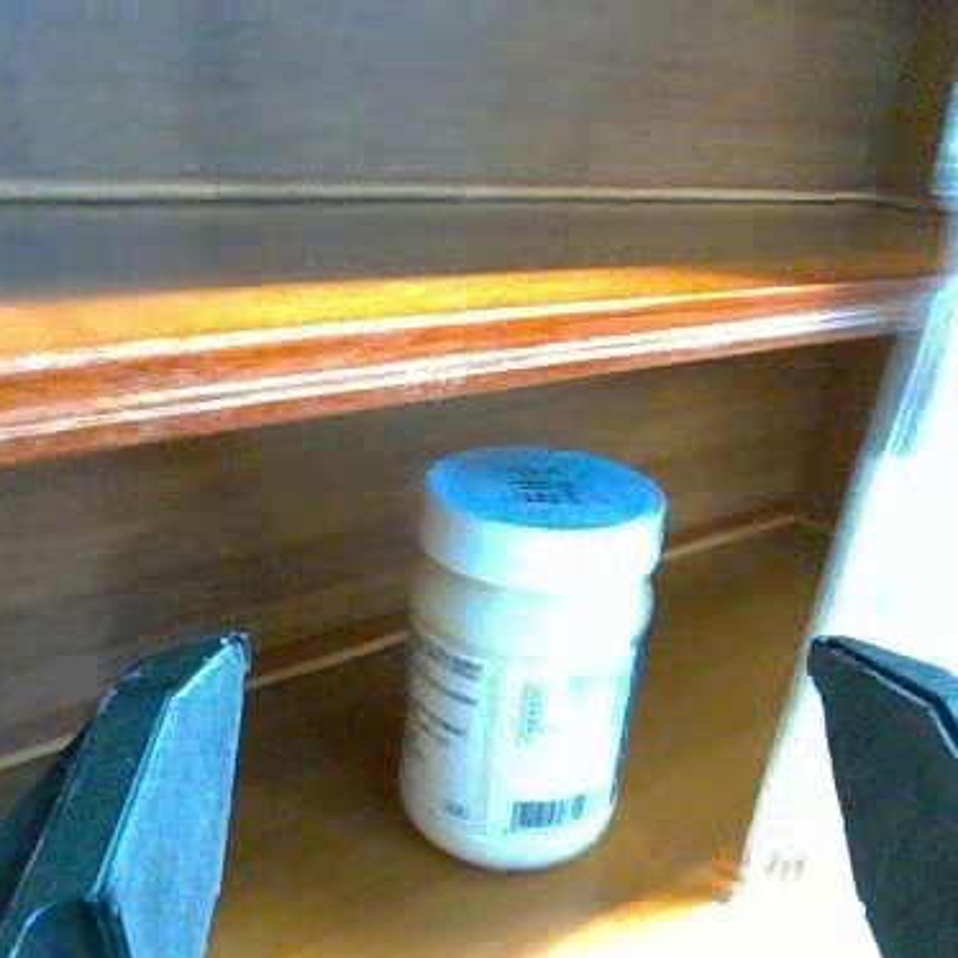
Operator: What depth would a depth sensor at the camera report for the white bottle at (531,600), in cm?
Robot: 26.5 cm
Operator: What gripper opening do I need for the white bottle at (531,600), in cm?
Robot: 6.4 cm
